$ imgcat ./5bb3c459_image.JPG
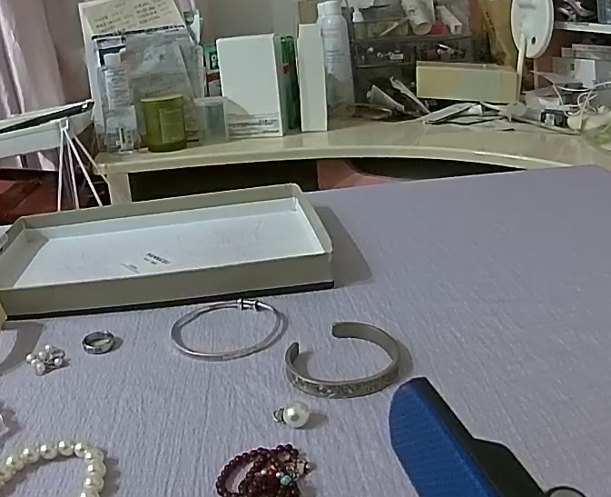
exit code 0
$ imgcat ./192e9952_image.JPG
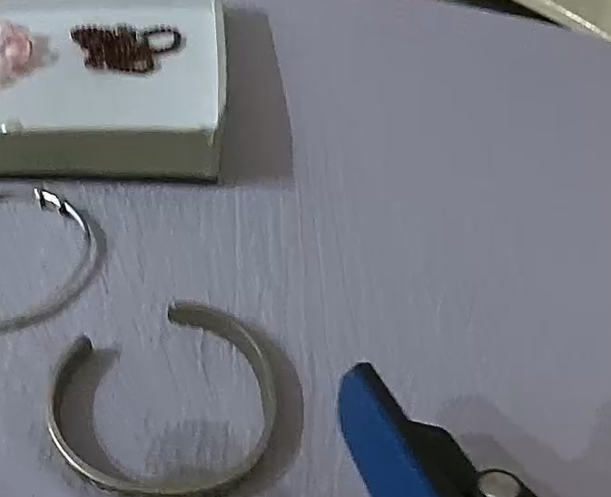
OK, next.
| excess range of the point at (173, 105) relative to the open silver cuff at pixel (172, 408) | 0.106 m |
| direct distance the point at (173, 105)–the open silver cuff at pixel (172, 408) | 0.161 m |
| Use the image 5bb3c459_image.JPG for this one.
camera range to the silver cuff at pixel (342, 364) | 0.328 m |
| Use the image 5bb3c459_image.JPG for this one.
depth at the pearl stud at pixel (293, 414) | 0.276 m |
